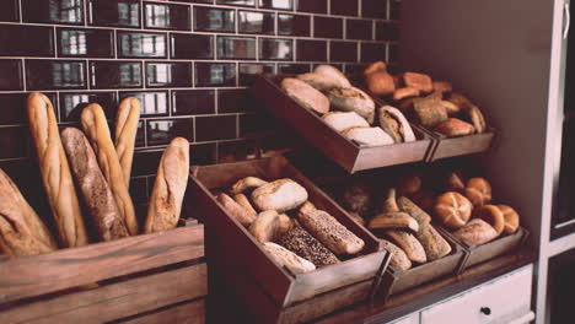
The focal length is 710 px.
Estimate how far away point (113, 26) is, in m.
1.879
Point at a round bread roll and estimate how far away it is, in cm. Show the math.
Location: (353, 102)
Edges: (328, 91), (374, 111)
Size in the image = √((374 - 328)² + (111 - 91)²) = 50 px
True size ≈ 14.0 cm
Depth = focal length · true size / size in the image = 710 · 14.0 / 50 = 198.8 cm
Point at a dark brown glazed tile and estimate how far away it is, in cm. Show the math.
Location: (55, 74)
Edges: (26, 74), (85, 74)
Size in the image = 85 - 26 = 59 px
True size ≈ 15.1 cm
Depth = focal length · true size / size in the image = 710 · 15.1 / 59 = 181.7 cm
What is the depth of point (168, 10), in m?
1.961
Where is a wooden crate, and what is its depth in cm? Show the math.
Location: (332, 136)
Edges: (253, 93), (424, 160)
Size in the image = √((424 - 253)² + (160 - 93)²) = 184 px
True size ≈ 49.6 cm
Depth = focal length · true size / size in the image = 710 · 49.6 / 184 = 191.4 cm
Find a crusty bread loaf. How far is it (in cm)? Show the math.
Location: (55, 172)
Edges: (35, 92), (75, 246)
Size in the image = √((75 - 35)² + (246 - 92)²) = 159 px
True size ≈ 36.2 cm
Depth = focal length · true size / size in the image = 710 · 36.2 / 159 = 161.6 cm
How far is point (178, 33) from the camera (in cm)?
198.6
